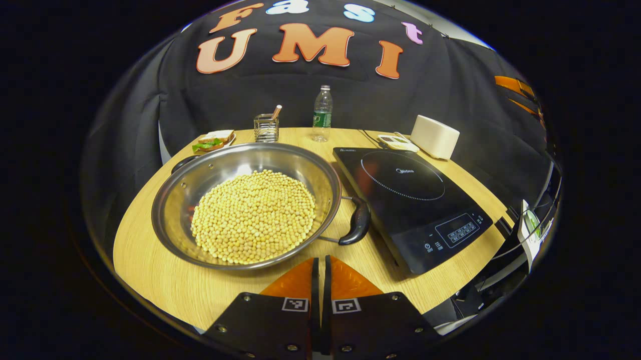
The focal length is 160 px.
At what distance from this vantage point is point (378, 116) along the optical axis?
80.4 centimetres

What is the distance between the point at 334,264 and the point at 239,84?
0.86 metres

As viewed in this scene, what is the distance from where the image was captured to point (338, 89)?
2.213ft

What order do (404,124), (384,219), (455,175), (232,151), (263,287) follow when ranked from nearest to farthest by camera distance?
(263,287) < (384,219) < (232,151) < (455,175) < (404,124)

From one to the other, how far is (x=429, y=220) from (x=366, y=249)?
0.11 m

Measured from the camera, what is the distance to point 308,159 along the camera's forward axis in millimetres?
295

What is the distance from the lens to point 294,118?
751mm

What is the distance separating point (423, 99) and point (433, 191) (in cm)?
85.7

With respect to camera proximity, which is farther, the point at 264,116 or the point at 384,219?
the point at 264,116

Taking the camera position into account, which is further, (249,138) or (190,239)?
(249,138)

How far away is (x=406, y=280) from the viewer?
6.47 inches

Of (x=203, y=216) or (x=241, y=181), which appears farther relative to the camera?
(x=241, y=181)

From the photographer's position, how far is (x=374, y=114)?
2.597 feet

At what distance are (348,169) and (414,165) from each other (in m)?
0.19

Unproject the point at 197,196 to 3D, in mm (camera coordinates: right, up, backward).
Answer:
(-230, -31, -234)

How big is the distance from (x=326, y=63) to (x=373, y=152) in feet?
1.96

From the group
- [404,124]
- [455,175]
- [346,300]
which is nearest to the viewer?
[346,300]

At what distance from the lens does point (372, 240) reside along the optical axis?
0.23 metres

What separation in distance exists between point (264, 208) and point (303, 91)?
68.6 cm

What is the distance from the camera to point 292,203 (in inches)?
10.63

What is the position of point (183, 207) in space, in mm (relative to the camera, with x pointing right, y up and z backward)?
(-234, -50, -196)

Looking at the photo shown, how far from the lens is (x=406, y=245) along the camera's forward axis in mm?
166

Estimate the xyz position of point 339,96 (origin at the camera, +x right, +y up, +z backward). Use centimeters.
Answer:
(9.9, 49.3, -70.3)
